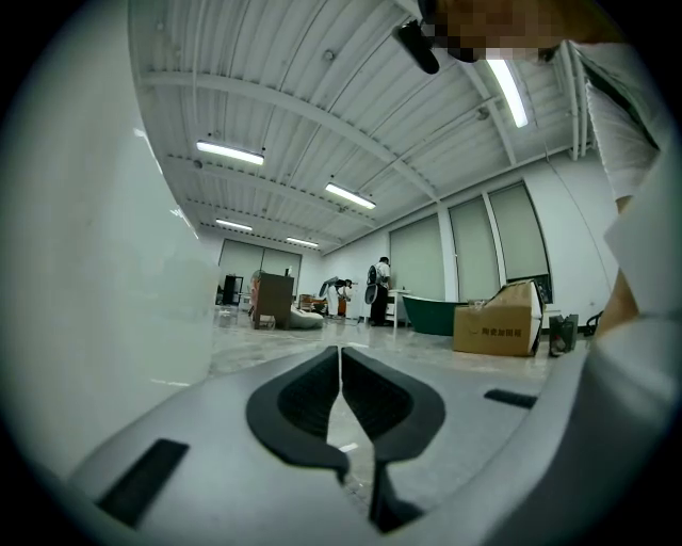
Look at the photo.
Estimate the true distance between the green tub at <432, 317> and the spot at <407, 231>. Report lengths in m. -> About 2.58m.
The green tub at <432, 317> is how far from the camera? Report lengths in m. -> About 2.54m.
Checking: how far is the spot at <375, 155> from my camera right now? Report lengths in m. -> About 2.36m.
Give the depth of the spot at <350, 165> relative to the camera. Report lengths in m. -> About 2.89m.
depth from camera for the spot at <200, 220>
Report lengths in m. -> About 4.82m.
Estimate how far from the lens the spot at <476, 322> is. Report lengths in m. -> About 1.35m.
